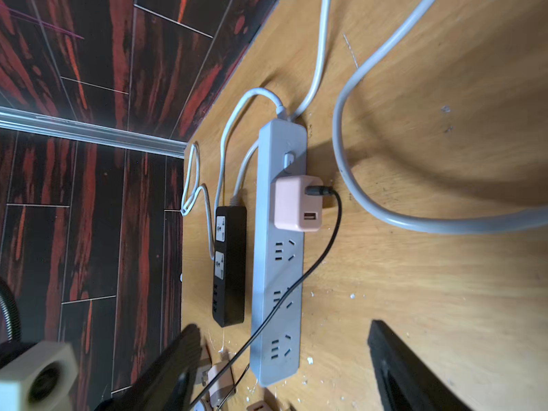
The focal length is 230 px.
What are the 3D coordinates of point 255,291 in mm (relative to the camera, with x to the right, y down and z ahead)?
(-16, 73, 212)

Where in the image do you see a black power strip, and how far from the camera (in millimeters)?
(228, 263), 320 millimeters

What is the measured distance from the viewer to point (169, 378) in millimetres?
78

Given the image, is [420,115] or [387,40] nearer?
[420,115]

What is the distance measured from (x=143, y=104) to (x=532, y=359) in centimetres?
69.0

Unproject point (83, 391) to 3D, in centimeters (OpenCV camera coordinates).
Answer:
(-47.5, 43.3, 58.8)

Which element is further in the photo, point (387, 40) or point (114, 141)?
point (114, 141)

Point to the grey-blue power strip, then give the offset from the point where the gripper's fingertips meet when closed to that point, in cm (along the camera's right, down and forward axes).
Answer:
(277, 256), offset (0.1, -0.8, 11.0)

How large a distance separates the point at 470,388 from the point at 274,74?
31.4 cm

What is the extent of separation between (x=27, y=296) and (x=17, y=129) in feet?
1.251

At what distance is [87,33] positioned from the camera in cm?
36.6

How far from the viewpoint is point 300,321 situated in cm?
22.2

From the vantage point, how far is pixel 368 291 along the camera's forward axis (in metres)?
0.166

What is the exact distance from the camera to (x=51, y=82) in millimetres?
474

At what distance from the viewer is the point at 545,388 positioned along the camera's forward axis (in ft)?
0.310

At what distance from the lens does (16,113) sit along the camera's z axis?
0.567m

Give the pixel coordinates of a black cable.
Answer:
[323, 256]

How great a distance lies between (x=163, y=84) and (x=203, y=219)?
281 millimetres

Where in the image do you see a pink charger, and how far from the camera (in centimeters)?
(297, 205), 17.3 centimeters

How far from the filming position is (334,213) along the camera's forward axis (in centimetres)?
19.6

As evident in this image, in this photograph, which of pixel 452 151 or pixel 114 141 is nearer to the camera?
pixel 452 151
